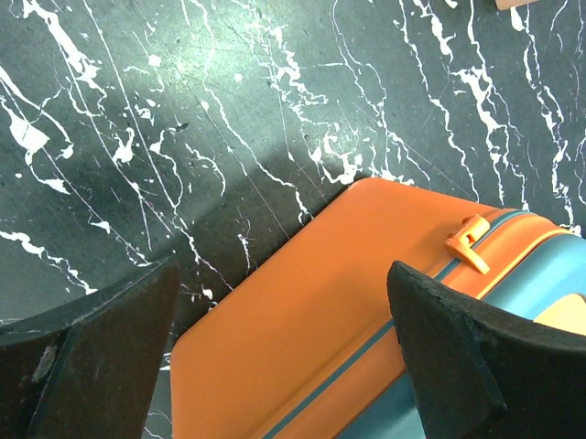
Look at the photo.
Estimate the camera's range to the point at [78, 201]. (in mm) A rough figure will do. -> 211
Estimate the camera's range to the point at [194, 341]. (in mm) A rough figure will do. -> 228
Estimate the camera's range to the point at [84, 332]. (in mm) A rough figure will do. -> 81
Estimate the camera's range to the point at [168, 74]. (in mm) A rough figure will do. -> 208
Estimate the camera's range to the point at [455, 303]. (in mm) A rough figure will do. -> 97
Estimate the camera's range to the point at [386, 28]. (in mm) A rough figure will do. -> 245
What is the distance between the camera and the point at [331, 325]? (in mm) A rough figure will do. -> 168
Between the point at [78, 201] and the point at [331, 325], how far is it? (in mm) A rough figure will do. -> 163
